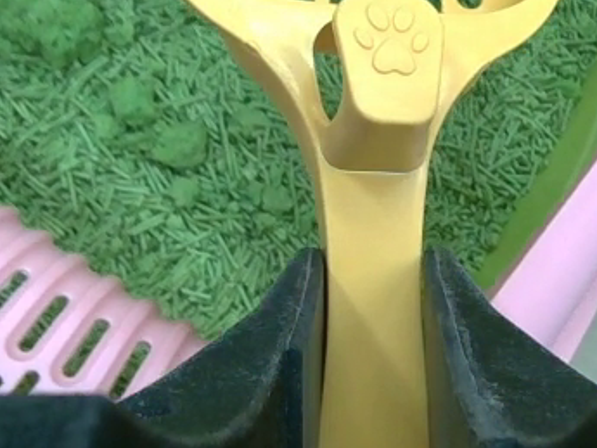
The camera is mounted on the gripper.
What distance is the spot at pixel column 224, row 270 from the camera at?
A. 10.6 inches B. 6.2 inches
A. 10.6 inches
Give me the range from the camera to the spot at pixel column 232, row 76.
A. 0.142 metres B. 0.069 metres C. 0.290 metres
C. 0.290 metres
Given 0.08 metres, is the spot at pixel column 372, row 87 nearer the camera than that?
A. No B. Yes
A. No
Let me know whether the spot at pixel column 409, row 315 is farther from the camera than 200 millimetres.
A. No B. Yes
A. No
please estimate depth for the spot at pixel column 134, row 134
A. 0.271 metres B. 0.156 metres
A. 0.271 metres
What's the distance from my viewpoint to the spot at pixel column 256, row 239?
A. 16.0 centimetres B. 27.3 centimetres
B. 27.3 centimetres
